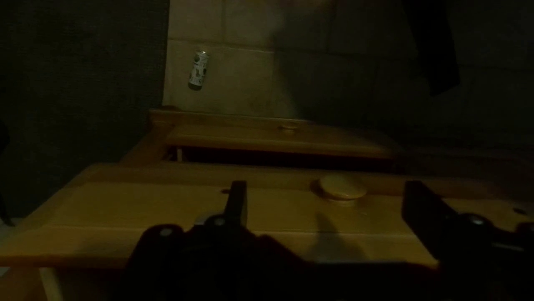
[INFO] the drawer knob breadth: 0.040 metres
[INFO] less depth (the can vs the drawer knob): the drawer knob
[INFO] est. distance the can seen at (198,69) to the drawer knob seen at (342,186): 0.659 metres
